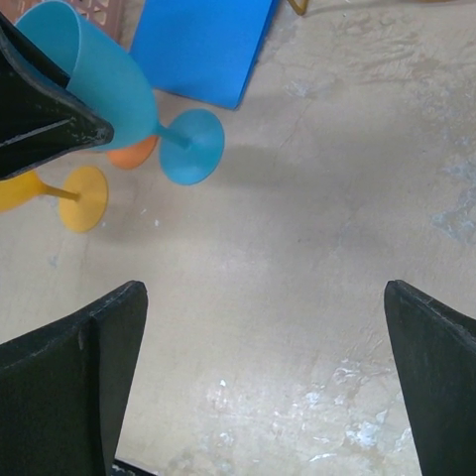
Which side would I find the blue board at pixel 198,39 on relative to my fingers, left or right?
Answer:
left
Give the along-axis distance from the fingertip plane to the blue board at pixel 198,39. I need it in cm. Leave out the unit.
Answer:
33.5
